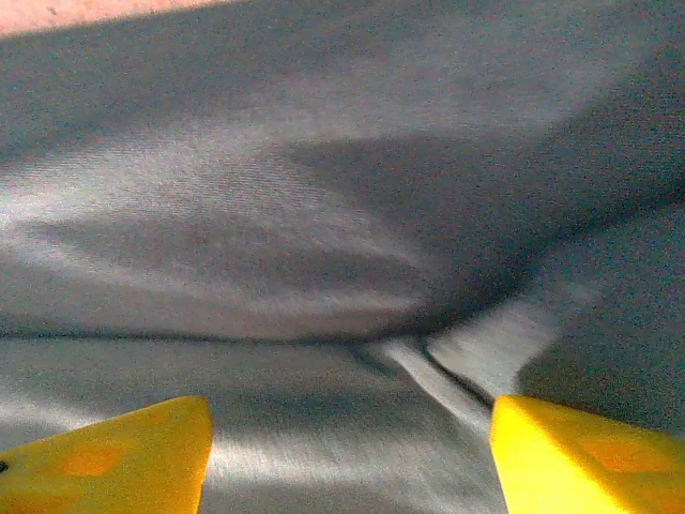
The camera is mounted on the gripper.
The camera is separated from the shirt @ (321,214) by 12.7 centimeters.
Measured from the camera, point (648,381) is 7.6 centimeters away.
The camera is separated from point (439,203) by 11.5 centimeters.
Seen from the camera, point (493,64) lies at a depth of 11.2 centimeters.
In camera coordinates, point (532,191) has a depth of 10.5 centimeters.
From point (532,191) to point (493,64) it is 3.7 centimeters.
